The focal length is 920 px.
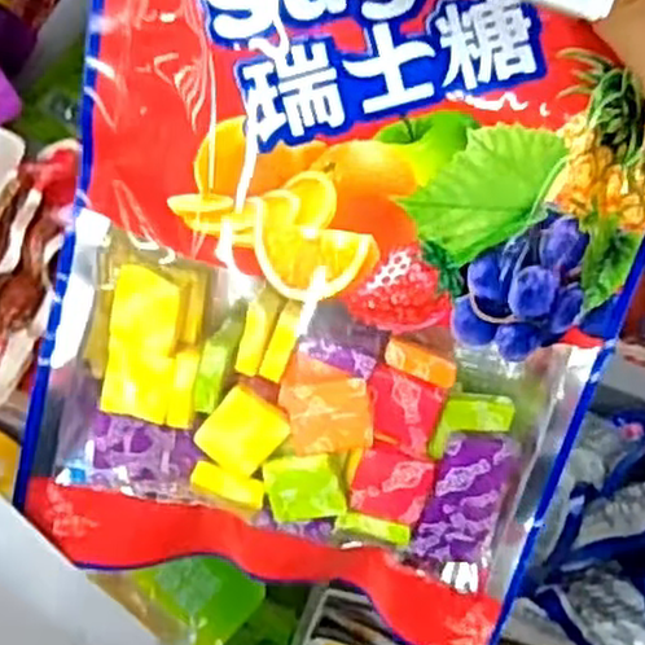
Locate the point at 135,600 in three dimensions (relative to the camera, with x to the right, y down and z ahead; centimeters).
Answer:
(-10.4, 15.5, 52.7)

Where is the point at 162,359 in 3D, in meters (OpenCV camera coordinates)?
(-0.046, 0.010, 0.269)

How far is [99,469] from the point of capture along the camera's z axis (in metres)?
0.290

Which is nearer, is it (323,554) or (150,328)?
(150,328)

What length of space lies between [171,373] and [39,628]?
103mm

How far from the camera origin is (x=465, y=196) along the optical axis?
0.244m

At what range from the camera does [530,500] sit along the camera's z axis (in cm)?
28.8

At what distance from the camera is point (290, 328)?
0.264 metres

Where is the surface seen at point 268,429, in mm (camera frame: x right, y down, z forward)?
(-16, 31, 273)

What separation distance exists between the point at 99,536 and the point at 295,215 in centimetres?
13.0

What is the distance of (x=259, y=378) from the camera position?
27.3 centimetres

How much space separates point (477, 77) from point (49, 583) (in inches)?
8.14

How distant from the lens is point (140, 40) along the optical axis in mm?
250

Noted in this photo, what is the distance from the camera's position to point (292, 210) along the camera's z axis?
24.8 centimetres

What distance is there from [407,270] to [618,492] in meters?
0.331

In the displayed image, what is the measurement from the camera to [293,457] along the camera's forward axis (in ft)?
0.894

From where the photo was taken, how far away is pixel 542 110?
0.777 ft

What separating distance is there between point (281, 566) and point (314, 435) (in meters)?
0.064
